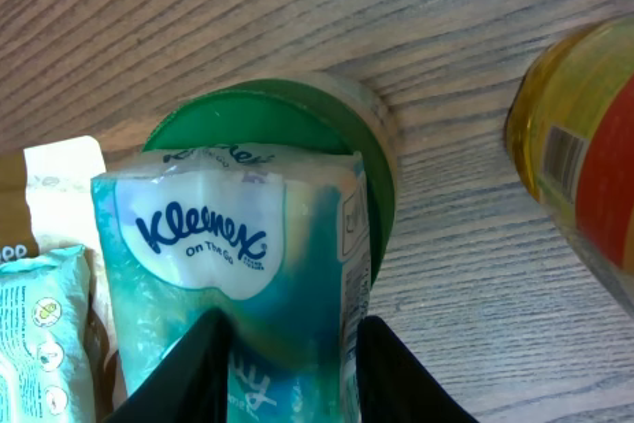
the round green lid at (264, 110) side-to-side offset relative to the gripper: 1 cm left
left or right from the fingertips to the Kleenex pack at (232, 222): Left
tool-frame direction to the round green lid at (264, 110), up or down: Up
